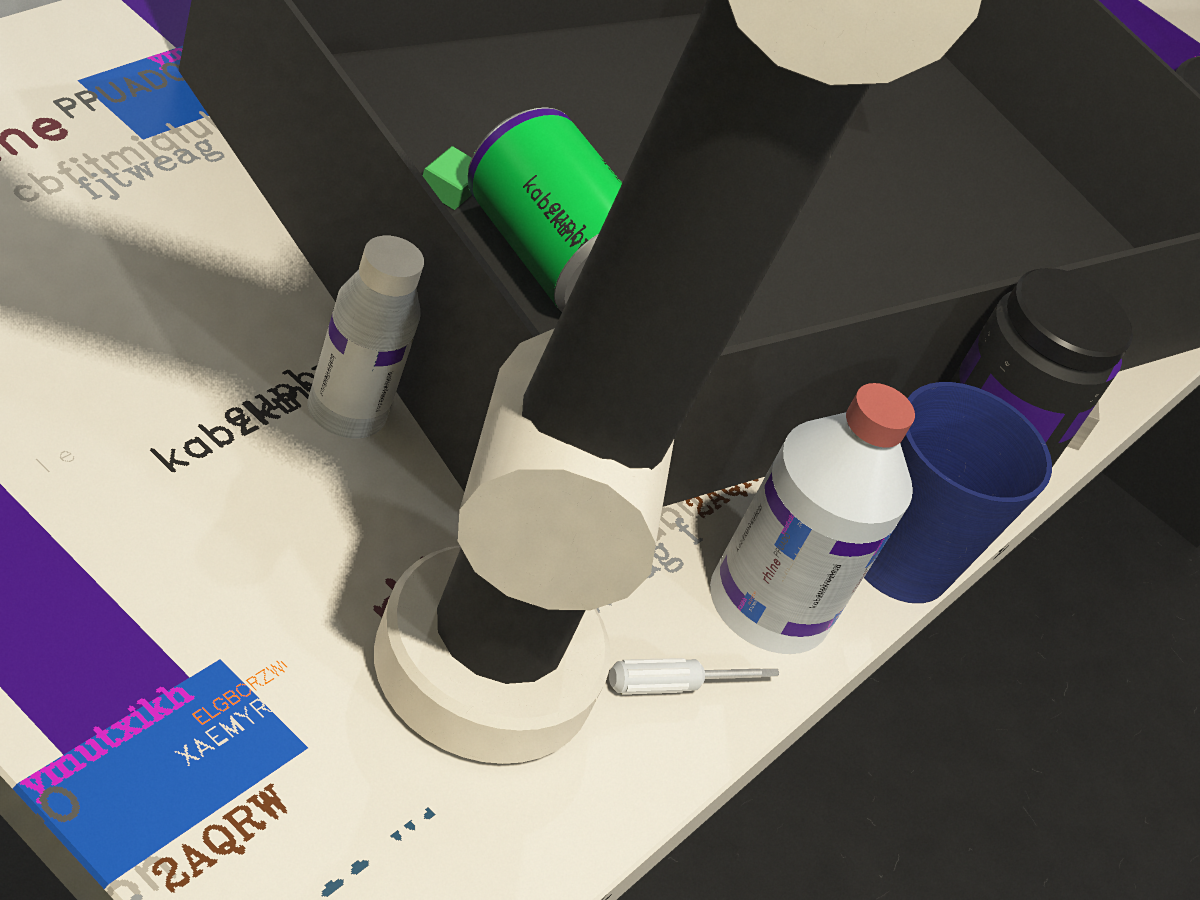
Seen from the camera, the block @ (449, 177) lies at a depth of 1.14 m.
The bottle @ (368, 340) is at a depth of 0.95 m.
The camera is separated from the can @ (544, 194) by 1.09 m.
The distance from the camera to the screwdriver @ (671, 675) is 0.94 m.
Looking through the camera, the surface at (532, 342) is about 0.83 m away.
